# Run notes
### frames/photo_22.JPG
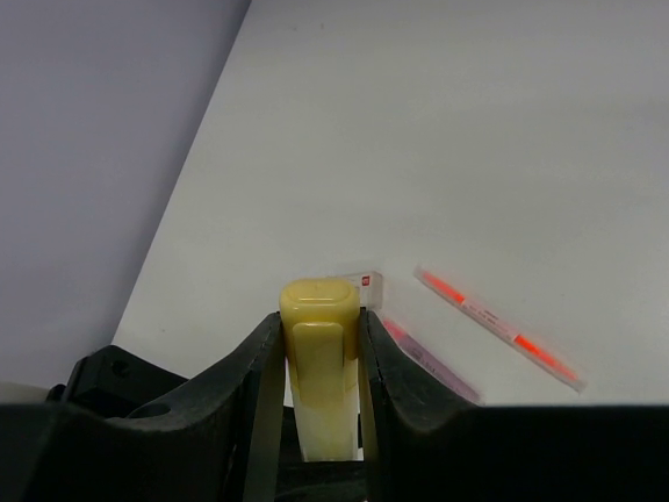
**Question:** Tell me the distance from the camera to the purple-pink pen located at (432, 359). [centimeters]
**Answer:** 35 centimetres

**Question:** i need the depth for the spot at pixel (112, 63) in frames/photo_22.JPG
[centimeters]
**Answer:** 58 centimetres

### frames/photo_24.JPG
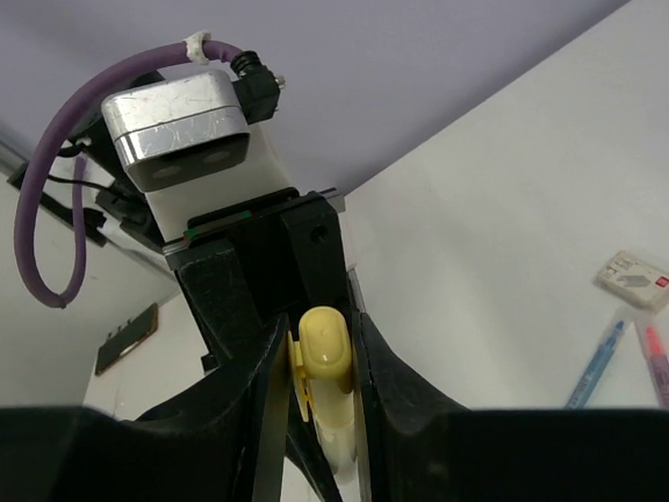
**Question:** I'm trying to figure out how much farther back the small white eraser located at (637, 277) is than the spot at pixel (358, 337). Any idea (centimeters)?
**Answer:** 25 centimetres

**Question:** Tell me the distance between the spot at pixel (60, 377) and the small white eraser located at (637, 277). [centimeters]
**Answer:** 107 centimetres

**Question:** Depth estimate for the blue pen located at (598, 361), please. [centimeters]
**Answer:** 35 centimetres

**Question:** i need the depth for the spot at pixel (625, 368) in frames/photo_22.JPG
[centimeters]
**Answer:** 28 centimetres

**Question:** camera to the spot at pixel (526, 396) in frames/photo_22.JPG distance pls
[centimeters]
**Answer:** 31 centimetres

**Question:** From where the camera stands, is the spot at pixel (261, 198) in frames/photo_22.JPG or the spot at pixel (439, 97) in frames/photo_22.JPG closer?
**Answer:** the spot at pixel (439, 97) in frames/photo_22.JPG

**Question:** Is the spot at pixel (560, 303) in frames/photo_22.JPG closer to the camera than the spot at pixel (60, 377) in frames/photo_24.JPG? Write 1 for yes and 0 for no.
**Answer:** 1

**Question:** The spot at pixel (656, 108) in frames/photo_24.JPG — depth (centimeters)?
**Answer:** 46 centimetres

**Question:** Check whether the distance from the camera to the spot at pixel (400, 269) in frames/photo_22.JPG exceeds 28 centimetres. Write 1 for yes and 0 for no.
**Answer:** 1

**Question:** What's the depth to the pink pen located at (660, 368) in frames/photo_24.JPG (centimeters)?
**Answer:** 33 centimetres

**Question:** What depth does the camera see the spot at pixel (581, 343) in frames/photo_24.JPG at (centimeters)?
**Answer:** 38 centimetres

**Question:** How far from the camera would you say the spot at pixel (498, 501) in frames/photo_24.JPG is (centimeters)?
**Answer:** 3 centimetres

